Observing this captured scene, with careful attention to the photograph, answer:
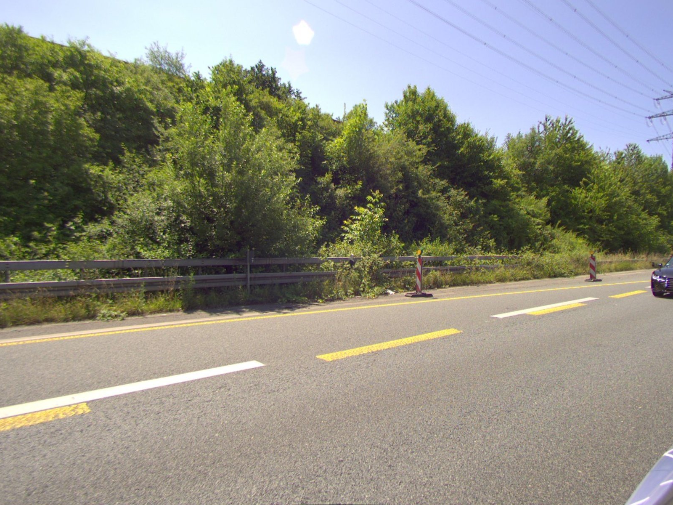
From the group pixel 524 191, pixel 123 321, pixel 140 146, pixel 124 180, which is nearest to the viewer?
pixel 123 321

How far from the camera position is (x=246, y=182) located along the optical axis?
11.4 metres

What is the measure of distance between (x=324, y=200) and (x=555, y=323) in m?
11.3

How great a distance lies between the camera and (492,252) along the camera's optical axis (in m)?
24.3

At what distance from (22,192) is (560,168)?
44964 millimetres

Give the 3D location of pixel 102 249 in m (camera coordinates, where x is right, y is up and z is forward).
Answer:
(-5.63, 0.07, 10.13)

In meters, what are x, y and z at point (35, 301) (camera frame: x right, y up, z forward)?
(-5.97, -0.93, 8.41)

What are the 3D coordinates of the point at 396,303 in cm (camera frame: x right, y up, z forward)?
(164, -134, 1135)

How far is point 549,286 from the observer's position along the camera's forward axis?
16360 mm

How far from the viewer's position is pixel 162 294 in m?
10.1

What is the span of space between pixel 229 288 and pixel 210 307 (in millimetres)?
985

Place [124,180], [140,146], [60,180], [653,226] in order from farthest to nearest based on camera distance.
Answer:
[653,226] → [140,146] → [124,180] → [60,180]

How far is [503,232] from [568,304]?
52.7ft

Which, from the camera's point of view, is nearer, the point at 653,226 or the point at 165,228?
the point at 165,228

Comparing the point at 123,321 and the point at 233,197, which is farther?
the point at 233,197

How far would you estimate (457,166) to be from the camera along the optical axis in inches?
1106

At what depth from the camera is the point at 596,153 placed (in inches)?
1748

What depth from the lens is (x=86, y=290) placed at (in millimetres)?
9099

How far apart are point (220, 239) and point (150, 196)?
2319 mm

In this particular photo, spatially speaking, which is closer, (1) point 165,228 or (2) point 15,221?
(2) point 15,221

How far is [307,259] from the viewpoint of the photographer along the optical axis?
13146 mm

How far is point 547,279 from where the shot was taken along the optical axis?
20.4 meters

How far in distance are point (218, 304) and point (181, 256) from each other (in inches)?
70.6
